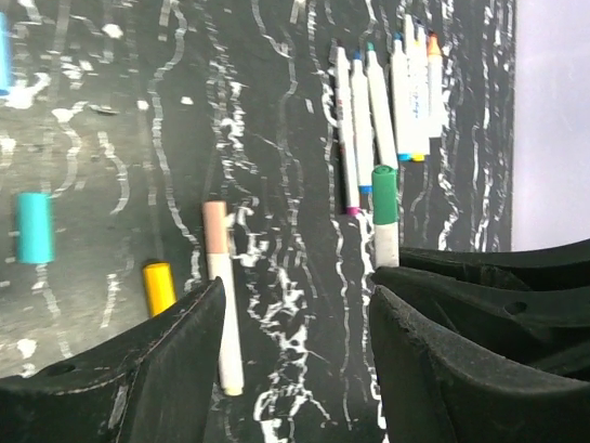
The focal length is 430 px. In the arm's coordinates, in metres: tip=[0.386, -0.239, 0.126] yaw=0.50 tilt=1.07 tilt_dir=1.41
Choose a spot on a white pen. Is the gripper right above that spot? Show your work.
White pen: at (358, 82)
Where the gripper would land: (139, 259)
Gap right in the image ≈ 0.181 m
Gap up in the image ≈ 0.122 m
Image right, in the arm's axes = (cos(yaw), sin(yaw)) = (cos(0.50), sin(0.50)) = (0.878, 0.479)
Image up, in the arm's axes = (-sin(yaw), cos(yaw)) = (-0.479, 0.878)
Move = gap right * image right + gap up * image up = 0.181 * (0.878, 0.479) + 0.122 * (-0.479, 0.878) = (0.100, 0.194) m
New position = tip + move = (0.386, -0.239) + (0.100, 0.194) = (0.486, -0.045) m
Length of the move = sqrt(0.100^2 + 0.194^2) = 0.218 m
Lined up (within 0.02 m)? 0.218 >= 0.02, so no
